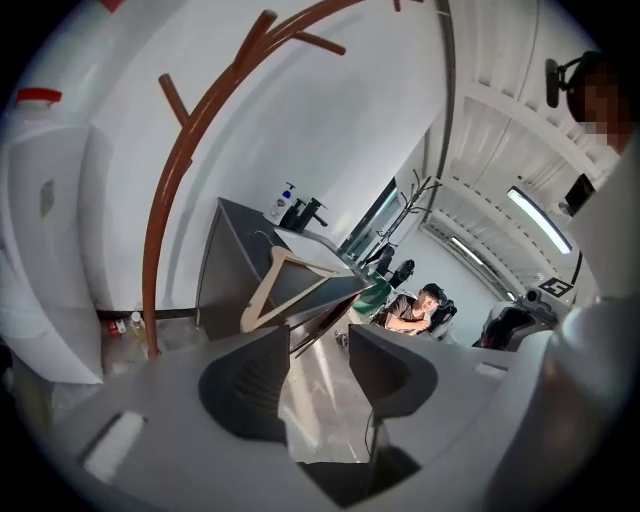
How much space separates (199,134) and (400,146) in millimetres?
1318

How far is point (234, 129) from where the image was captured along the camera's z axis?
1.141 feet

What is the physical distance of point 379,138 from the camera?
758 millimetres

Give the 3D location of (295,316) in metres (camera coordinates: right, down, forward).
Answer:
(-0.042, 0.112, 0.256)

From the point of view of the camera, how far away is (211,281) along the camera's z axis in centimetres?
47.9

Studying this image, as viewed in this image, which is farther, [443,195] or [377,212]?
[443,195]

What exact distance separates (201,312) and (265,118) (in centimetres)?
88.3

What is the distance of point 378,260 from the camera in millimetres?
1281

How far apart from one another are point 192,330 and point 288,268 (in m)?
0.816

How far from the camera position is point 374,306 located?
2.070 metres

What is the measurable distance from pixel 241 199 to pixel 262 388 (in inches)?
23.87

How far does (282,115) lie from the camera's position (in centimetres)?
40.2

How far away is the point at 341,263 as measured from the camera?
2.630ft

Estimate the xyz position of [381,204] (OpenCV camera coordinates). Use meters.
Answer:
(0.873, -0.697, 1.974)

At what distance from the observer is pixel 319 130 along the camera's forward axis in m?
0.524

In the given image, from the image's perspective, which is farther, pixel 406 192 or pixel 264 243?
pixel 406 192

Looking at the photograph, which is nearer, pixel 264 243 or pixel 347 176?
pixel 264 243

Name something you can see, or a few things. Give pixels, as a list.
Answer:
- hanger (285, 285)
